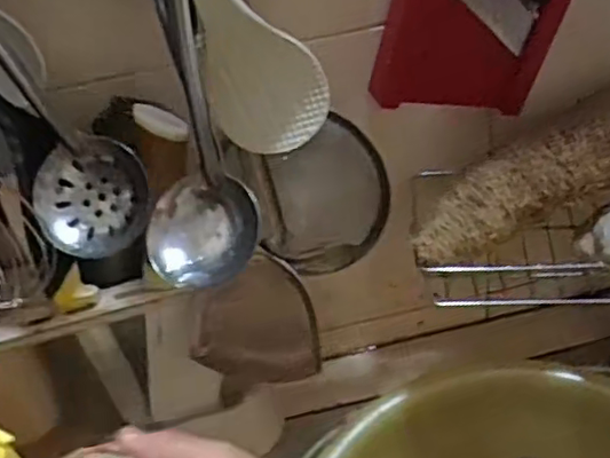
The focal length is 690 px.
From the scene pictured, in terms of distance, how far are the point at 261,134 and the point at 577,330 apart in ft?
1.221

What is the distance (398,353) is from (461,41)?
13.70 inches

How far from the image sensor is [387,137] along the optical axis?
1.797 feet

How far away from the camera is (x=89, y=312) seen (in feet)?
1.630

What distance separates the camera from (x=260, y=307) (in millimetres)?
480

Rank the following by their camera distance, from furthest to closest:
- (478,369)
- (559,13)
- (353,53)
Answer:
(478,369)
(353,53)
(559,13)

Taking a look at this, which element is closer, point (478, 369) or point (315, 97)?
point (315, 97)

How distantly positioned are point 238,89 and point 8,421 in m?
0.314

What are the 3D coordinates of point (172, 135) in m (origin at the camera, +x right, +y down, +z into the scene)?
(-0.078, -0.055, 0.415)

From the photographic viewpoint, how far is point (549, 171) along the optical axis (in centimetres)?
47.7

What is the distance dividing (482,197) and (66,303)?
29.6 cm

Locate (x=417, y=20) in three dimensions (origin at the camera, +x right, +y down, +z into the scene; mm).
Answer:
(74, -137, 448)

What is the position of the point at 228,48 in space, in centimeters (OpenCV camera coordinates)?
(-4.4, -10.3, 39.8)

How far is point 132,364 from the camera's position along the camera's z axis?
0.544m

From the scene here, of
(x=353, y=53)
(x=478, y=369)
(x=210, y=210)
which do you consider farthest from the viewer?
(x=478, y=369)

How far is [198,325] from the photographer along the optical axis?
0.495 metres

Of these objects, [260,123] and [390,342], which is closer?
[260,123]

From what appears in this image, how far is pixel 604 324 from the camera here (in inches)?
23.68

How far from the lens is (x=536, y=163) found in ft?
1.560

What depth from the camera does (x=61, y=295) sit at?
488 mm

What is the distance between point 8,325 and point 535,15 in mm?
411

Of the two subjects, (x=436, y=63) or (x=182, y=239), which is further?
(x=436, y=63)

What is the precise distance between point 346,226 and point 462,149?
0.113 meters
